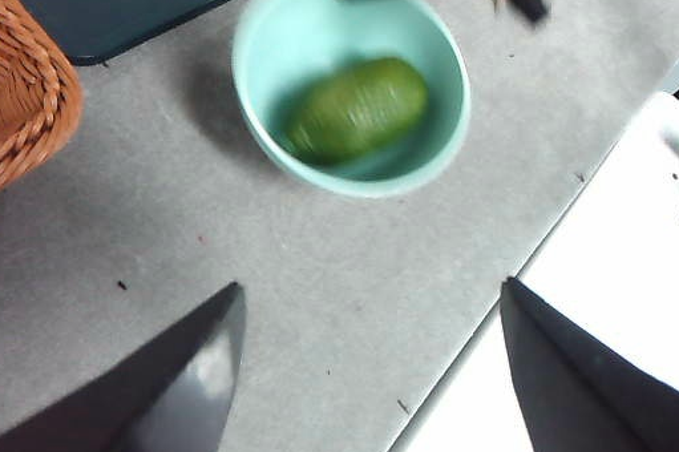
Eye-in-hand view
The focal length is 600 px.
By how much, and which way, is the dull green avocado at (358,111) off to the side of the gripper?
Left 0.4 inches

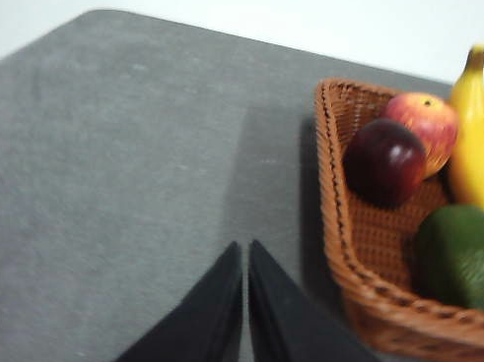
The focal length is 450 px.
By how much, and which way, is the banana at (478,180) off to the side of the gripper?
Right 7.3 inches

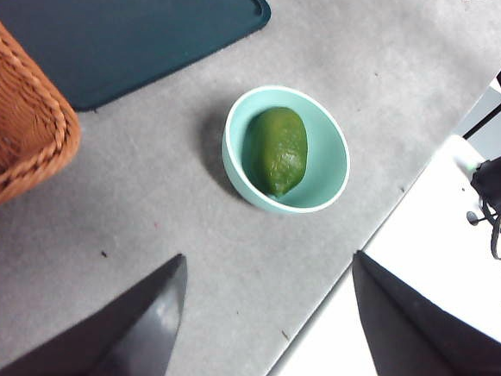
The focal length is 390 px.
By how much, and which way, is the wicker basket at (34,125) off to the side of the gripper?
Left 6.4 inches

